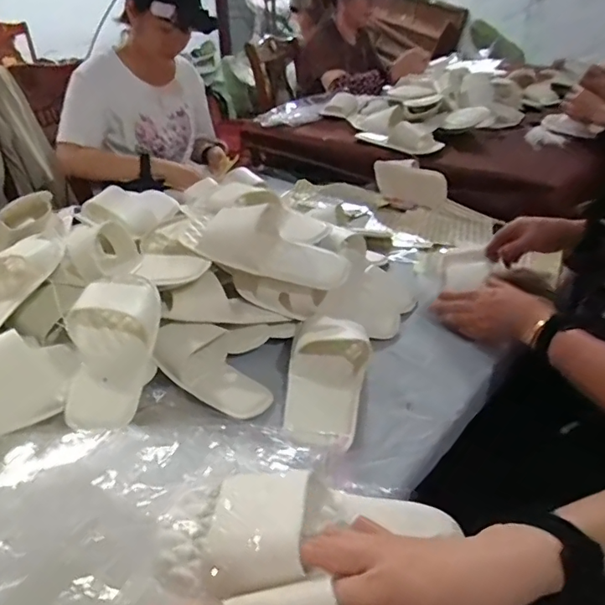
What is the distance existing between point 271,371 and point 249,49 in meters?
1.515

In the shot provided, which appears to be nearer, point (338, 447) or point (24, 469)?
point (24, 469)

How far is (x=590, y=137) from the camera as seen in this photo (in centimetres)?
125.6

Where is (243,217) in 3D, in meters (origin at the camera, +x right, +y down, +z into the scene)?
(-0.086, -0.123, 0.721)

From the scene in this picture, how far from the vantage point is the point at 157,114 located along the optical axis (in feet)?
4.079

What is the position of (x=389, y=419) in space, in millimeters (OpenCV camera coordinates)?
(108, 146, 622)

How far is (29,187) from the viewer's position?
4.479 feet

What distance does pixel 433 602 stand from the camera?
31.2 centimetres

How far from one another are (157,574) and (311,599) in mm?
122

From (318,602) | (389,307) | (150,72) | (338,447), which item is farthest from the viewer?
(150,72)

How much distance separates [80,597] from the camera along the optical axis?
37.4 centimetres

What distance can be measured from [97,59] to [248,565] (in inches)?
44.88

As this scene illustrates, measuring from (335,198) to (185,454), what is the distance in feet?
2.749

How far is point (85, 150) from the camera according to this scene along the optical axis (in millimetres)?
1101

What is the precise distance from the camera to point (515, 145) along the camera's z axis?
1.217 meters

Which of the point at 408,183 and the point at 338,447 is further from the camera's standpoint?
the point at 408,183

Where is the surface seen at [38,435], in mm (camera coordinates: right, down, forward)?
(-274, 138, 517)

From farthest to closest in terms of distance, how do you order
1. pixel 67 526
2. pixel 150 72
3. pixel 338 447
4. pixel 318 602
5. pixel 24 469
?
pixel 150 72 → pixel 338 447 → pixel 24 469 → pixel 67 526 → pixel 318 602

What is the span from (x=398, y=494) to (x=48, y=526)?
1.132ft

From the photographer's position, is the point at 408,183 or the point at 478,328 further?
the point at 408,183

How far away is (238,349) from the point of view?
2.370 feet

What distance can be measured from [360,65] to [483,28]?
3.632ft

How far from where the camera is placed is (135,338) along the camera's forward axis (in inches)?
24.37
